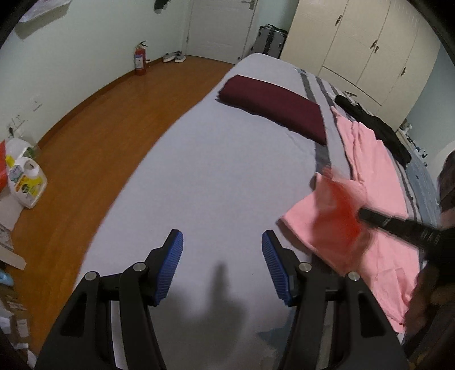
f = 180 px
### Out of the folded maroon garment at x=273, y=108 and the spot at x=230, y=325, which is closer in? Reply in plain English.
The spot at x=230, y=325 is closer.

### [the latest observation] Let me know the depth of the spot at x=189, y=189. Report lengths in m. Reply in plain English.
I'd say 0.246 metres.

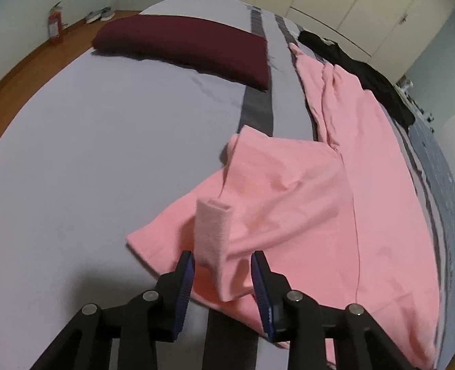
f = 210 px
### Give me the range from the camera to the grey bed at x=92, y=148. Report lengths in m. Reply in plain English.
Depth: 0.164 metres.

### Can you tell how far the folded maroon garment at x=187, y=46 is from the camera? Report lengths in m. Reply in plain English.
Maybe 0.248 metres.

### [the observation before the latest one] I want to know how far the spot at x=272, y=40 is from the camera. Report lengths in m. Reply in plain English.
Estimated at 1.180 metres.

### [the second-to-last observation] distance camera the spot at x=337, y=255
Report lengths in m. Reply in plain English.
Roughly 0.209 metres.

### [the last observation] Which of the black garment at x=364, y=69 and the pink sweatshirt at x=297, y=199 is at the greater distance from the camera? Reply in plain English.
The black garment, I'd say.

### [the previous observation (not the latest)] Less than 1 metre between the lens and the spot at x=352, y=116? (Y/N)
Y

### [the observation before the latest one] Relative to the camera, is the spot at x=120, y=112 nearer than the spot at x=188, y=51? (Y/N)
Y

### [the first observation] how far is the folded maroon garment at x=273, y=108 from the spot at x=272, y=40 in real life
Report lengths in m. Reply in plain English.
Looks like 1.497 metres.

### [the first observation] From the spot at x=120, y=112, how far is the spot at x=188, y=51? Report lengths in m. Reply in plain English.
About 1.581 metres apart.

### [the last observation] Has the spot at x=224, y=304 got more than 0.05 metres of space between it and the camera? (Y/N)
Y

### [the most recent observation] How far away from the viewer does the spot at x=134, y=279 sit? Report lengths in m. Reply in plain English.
Roughly 0.126 metres from the viewpoint.

